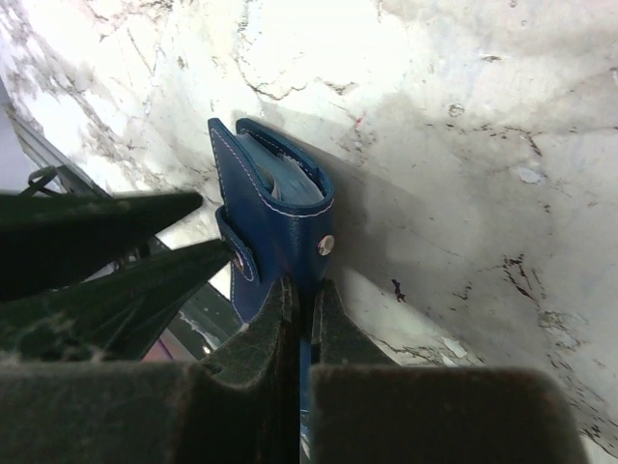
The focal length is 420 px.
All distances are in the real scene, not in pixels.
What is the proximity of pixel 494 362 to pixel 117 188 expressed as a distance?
0.324m

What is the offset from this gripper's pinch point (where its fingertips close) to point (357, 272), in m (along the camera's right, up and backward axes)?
(0.018, 0.004, -0.010)

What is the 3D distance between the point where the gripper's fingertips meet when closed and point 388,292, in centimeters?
2.8

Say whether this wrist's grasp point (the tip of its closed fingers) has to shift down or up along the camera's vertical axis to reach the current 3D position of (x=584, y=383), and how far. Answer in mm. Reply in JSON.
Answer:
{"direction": "down", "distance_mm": 20}

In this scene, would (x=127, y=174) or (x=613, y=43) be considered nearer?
(x=613, y=43)

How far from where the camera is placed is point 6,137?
0.593 metres

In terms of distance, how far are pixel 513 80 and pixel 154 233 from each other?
149 mm

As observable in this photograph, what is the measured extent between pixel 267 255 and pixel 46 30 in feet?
0.951

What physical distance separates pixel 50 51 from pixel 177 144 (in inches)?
7.21

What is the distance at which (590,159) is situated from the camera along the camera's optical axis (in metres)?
0.084

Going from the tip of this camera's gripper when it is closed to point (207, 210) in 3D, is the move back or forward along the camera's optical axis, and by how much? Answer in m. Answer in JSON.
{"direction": "forward", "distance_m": 0.089}

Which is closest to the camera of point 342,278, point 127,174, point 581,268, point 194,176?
point 581,268

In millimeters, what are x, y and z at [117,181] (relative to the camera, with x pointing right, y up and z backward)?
(-156, 41, -347)

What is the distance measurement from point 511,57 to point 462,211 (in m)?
0.041

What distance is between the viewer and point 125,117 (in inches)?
10.67

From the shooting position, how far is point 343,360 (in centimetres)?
7.7

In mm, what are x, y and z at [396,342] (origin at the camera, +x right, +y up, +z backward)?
(34, -43, -160)

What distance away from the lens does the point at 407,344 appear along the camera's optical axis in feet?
0.513

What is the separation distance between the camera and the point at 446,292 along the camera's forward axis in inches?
5.13

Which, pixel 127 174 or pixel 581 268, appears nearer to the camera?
pixel 581 268

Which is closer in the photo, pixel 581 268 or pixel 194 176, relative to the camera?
pixel 581 268

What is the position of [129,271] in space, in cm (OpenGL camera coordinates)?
(-6.3, -1.4, -14.9)

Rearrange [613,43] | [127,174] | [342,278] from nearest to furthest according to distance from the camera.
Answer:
[613,43] < [342,278] < [127,174]

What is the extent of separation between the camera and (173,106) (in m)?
0.214

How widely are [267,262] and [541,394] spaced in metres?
0.122

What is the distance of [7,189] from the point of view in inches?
24.56

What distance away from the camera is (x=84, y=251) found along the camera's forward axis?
16.7 centimetres
